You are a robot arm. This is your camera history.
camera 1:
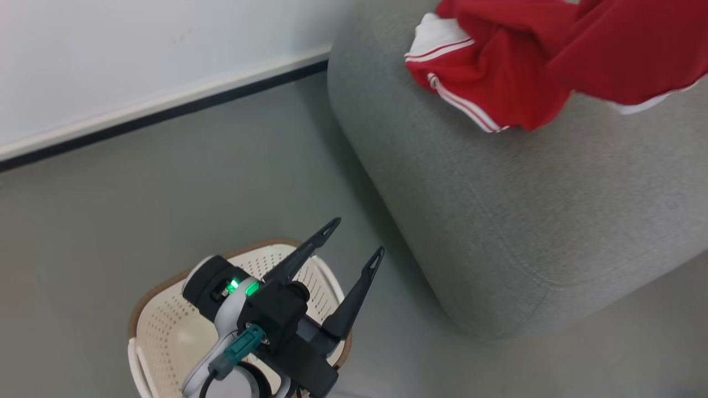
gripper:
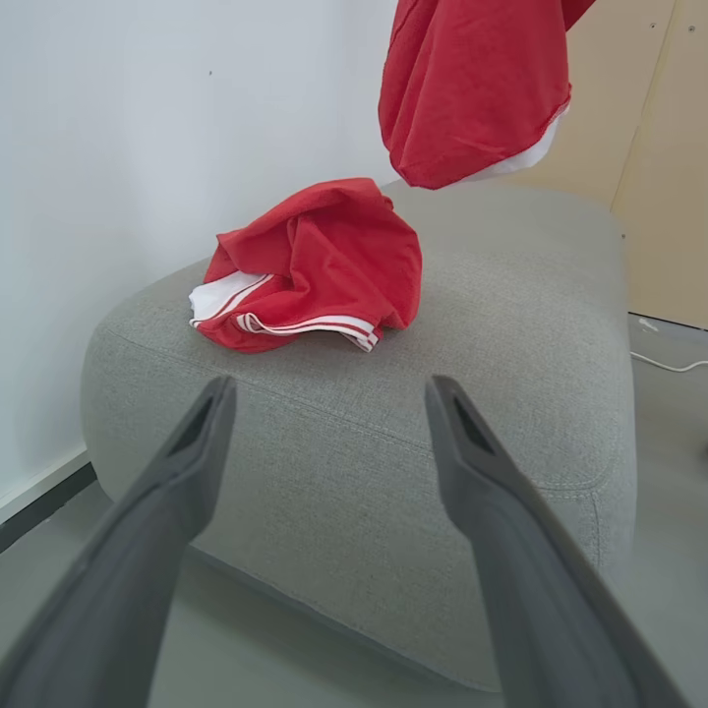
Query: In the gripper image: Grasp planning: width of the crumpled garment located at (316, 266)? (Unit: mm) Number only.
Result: 127
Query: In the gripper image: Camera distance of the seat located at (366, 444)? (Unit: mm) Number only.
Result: 383
